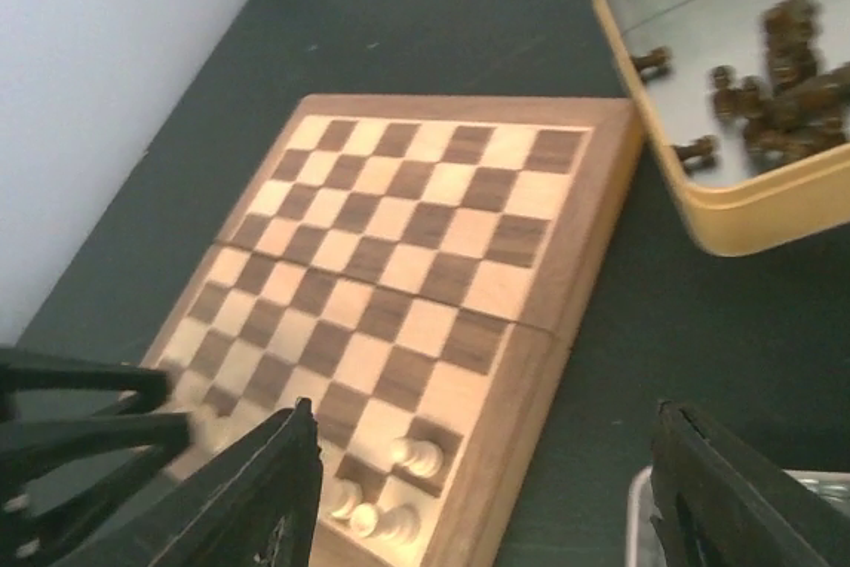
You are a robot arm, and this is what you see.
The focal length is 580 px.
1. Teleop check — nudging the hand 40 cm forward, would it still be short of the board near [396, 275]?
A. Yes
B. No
B. No
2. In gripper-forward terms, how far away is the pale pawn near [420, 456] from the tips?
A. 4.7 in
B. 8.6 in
A. 4.7 in
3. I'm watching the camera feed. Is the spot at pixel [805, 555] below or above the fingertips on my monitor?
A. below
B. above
A. below
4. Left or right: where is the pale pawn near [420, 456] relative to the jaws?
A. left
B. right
A. left
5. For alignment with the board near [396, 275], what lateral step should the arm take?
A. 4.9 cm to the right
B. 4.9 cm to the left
B. 4.9 cm to the left
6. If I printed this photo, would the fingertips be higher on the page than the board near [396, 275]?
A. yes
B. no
B. no
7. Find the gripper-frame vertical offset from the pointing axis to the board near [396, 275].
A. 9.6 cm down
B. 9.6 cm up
A. 9.6 cm down
